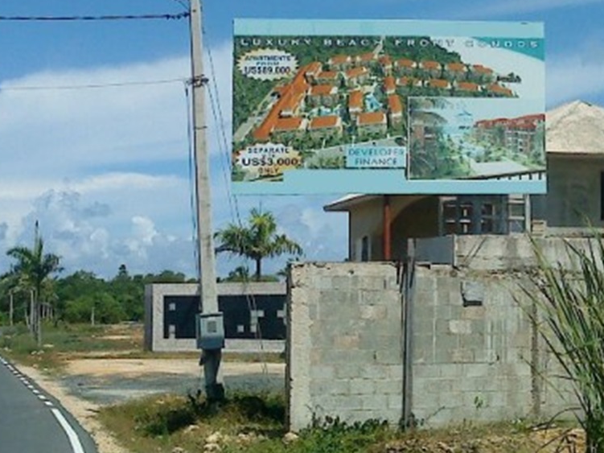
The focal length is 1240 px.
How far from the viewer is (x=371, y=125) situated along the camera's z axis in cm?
2213

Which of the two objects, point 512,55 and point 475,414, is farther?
point 512,55

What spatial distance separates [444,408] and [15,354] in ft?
145

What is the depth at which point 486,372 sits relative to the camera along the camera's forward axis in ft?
58.4

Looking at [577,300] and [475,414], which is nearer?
[577,300]

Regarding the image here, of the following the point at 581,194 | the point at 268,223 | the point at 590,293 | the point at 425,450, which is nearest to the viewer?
the point at 590,293

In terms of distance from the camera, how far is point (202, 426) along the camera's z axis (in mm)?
20278

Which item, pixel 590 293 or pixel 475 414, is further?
pixel 475 414

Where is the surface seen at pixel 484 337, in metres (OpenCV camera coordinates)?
(2.60, 1.58, 17.80)

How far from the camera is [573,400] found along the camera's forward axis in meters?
18.2

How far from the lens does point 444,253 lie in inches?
716

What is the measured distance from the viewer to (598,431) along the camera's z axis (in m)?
8.57

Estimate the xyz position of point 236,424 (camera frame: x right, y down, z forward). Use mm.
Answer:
(-1059, 3175, 19989)

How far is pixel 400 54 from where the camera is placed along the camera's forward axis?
2220 cm

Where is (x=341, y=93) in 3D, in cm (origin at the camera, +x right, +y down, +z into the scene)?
(70, -235, 2199)

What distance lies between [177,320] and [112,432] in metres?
32.6

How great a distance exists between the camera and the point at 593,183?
2768cm

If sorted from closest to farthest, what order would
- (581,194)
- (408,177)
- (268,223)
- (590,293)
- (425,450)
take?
(590,293) < (425,450) < (408,177) < (581,194) < (268,223)

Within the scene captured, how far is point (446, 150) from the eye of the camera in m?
22.3

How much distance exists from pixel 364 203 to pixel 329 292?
1367 centimetres

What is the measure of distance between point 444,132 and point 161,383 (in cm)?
1499

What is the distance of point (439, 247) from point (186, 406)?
251 inches

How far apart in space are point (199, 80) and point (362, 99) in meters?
2.90
